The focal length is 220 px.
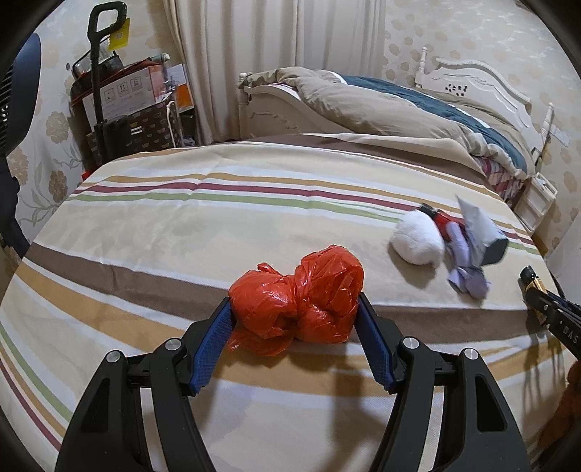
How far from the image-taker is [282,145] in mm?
296

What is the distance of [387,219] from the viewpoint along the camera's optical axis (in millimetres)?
200

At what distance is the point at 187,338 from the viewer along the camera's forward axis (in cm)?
7.6

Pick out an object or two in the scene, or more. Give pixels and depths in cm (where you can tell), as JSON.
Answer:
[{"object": "crumpled orange plastic bag", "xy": [298, 303], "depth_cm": 10.1}, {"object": "white wad", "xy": [417, 238], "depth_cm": 14.8}, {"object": "trolley", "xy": [96, 72]}, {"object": "striped cloth", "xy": [181, 225], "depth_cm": 18.6}]

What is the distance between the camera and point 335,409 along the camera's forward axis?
0.09m

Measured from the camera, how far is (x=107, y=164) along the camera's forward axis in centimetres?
29.1

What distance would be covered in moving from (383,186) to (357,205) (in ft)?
0.20

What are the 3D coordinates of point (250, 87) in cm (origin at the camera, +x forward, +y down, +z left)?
(104.8, -91.4, 24.2)

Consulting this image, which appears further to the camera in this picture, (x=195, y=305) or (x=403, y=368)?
(x=195, y=305)

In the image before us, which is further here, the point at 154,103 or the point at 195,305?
the point at 154,103

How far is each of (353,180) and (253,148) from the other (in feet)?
0.48

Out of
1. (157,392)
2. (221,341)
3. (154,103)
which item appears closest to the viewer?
(157,392)

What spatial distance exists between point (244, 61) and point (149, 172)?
1.66 m

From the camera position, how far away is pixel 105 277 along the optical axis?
141mm

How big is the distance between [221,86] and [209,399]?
1.88 m

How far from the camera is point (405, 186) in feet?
0.80

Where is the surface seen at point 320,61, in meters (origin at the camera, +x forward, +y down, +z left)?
(1.496, -1.641, -0.257)

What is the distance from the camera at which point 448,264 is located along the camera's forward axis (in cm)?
16.3
